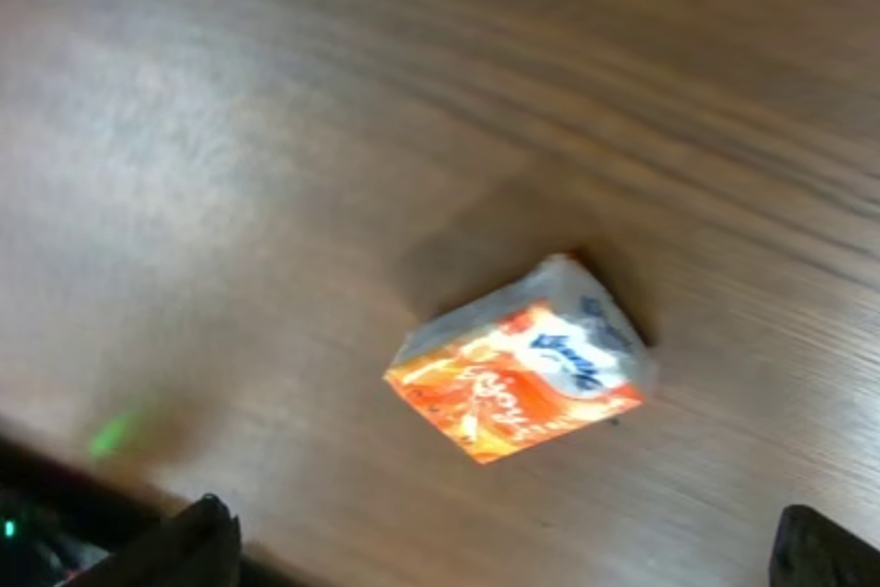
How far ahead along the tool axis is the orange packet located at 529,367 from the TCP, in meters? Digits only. 0.11
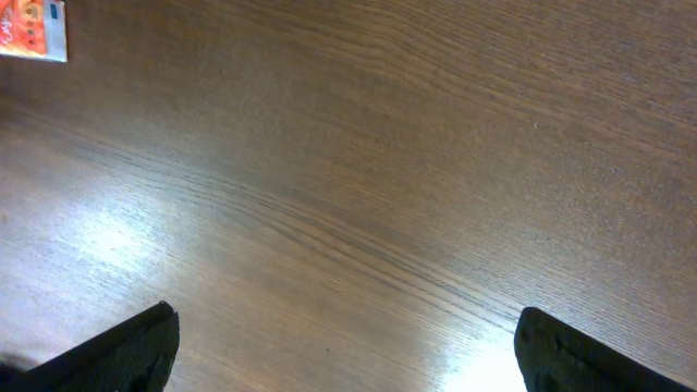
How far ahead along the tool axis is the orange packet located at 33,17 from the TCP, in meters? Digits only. 0.27
